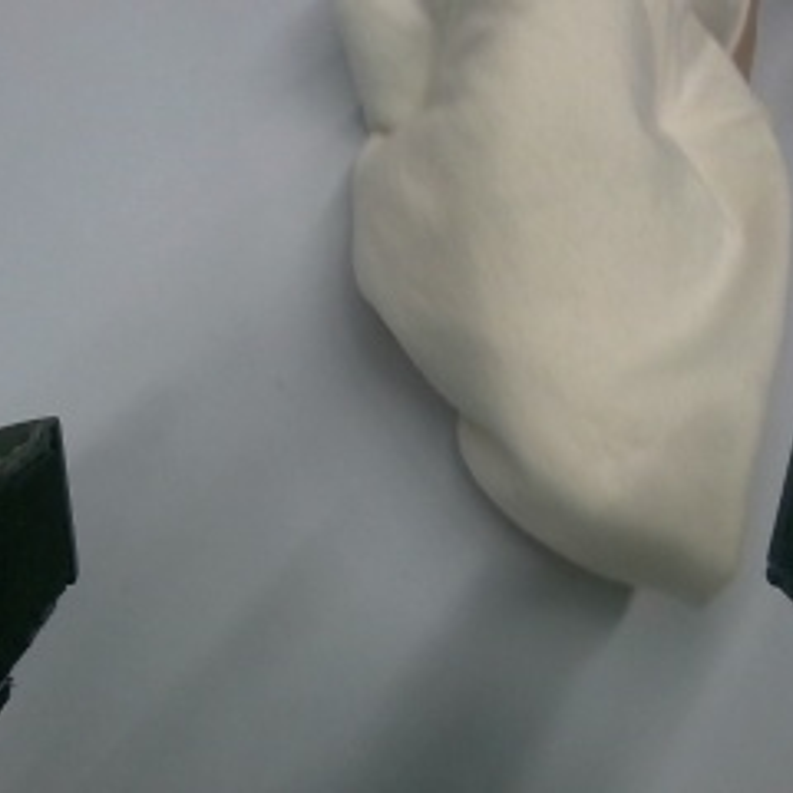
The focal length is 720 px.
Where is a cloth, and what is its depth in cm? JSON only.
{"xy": [579, 282], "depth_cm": 12.3}
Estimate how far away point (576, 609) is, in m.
0.136
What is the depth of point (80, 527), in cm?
13.9
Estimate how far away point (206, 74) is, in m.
0.201
